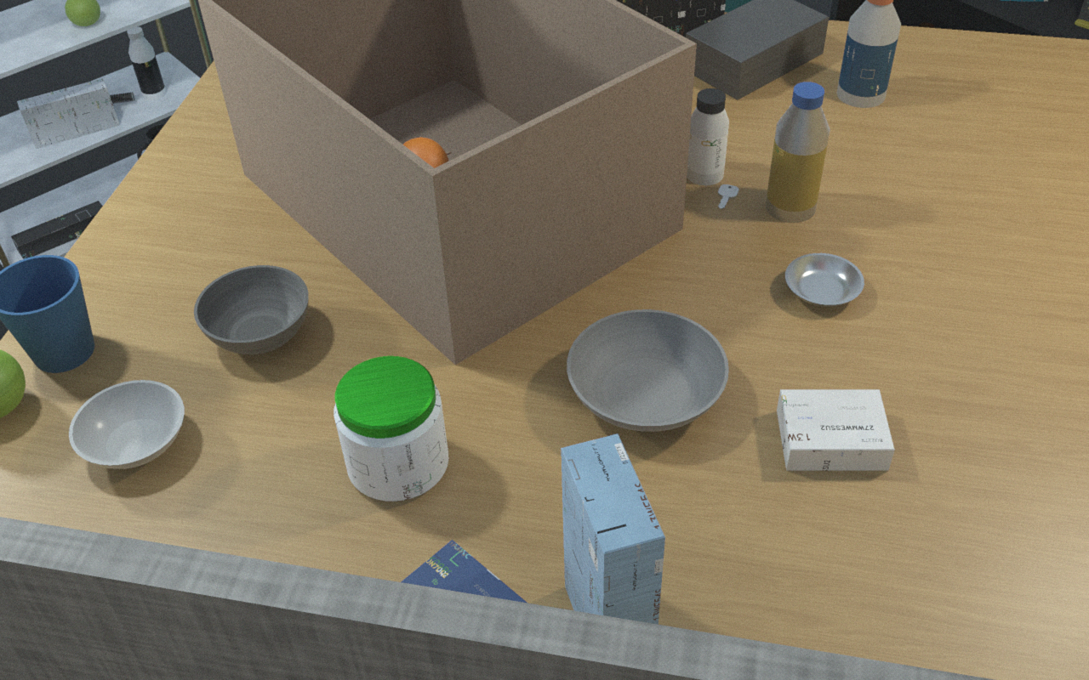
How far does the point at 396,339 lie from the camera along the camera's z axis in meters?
1.096

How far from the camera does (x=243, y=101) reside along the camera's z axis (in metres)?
1.177

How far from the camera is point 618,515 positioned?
0.733 metres

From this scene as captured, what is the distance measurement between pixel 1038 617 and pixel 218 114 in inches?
41.21

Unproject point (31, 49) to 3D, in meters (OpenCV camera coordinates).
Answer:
(-0.986, -0.558, 2.186)

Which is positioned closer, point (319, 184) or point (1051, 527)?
point (1051, 527)

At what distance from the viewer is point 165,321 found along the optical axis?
1123 millimetres

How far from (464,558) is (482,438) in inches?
7.32

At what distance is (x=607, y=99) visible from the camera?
1.006 metres

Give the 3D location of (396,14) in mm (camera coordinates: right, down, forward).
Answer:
(-170, -372, 1301)

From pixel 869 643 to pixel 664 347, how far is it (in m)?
0.332

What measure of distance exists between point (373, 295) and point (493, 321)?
5.67 inches

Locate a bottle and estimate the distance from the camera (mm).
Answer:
(708, 138), 1210 mm

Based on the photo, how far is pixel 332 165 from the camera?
1.071 m

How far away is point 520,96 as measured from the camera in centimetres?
131.3

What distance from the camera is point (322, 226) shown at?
117.3 centimetres

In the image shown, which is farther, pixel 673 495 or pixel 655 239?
pixel 655 239

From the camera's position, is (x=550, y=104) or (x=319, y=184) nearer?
(x=319, y=184)
